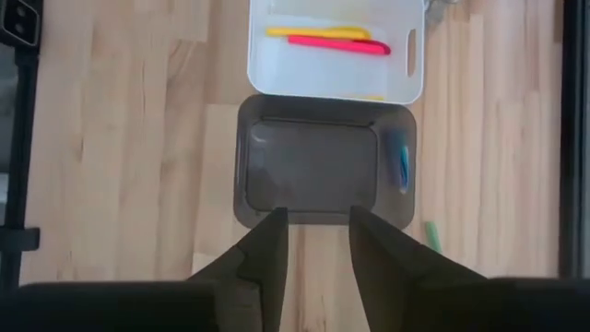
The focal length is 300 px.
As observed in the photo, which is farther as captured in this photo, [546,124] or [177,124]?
[546,124]

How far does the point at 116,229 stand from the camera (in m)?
0.36

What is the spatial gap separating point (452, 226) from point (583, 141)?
0.754 ft

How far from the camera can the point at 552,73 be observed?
1.479 ft

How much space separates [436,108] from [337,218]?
0.702ft

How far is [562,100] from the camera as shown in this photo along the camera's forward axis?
1.473 ft

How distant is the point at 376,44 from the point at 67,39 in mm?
389

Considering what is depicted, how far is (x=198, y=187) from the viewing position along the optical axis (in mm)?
379

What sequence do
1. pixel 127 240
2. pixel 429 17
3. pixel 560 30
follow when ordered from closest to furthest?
1. pixel 127 240
2. pixel 429 17
3. pixel 560 30

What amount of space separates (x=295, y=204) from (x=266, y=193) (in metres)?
0.04

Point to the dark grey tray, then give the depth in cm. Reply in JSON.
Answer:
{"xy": [312, 171], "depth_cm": 39.6}

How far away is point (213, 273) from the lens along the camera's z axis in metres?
0.06

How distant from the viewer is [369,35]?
0.40 metres

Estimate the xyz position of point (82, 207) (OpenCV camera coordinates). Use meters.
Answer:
(-0.254, 0.047, 0.357)

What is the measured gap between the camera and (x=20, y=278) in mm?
344

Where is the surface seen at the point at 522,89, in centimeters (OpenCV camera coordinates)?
(34.5, -11.7, 44.3)

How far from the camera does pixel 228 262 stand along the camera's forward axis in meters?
0.07

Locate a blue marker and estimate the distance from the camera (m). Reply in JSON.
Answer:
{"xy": [404, 161], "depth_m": 0.404}

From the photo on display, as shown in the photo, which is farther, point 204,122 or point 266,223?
point 204,122
